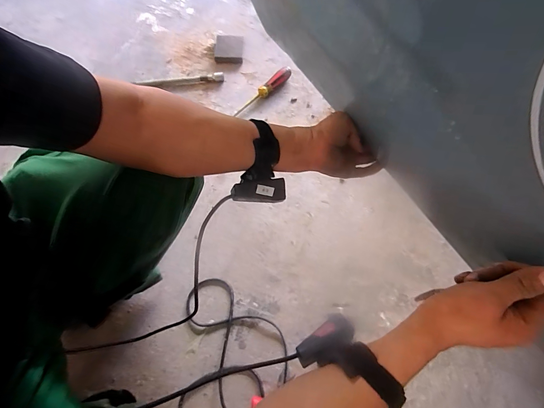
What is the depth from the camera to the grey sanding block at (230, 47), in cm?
85.7
